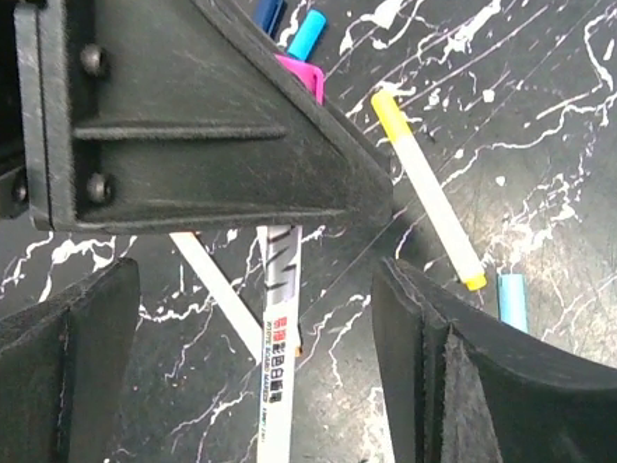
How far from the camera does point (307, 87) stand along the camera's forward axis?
0.448 ft

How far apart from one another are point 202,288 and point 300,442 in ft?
0.360

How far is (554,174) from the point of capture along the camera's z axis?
0.297 m

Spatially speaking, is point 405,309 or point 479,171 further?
point 479,171

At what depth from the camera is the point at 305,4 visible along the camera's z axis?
1.126 feet

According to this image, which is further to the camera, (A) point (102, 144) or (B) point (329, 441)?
(B) point (329, 441)

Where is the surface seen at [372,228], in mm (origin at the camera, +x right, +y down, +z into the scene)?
(37, -2, 322)

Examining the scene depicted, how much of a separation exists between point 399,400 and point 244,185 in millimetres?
62

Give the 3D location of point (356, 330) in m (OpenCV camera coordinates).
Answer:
(0.027, 0.057, 0.322)

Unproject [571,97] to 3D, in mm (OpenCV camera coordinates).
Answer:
(141, -72, 297)

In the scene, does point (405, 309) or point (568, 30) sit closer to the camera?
point (405, 309)

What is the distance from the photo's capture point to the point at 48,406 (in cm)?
8.6

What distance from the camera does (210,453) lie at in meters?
0.342

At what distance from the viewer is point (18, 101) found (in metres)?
0.119

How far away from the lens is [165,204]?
0.135 meters

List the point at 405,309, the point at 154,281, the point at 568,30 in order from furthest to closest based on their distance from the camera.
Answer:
the point at 154,281, the point at 568,30, the point at 405,309

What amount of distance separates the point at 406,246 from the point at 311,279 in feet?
0.194

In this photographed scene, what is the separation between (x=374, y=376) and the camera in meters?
0.317

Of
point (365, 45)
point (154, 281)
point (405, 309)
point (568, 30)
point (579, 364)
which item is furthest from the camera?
point (154, 281)

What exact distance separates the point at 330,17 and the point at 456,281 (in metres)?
0.177

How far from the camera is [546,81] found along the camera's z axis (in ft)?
0.987

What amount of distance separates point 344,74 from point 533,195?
129 millimetres

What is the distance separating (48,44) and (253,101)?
46 mm
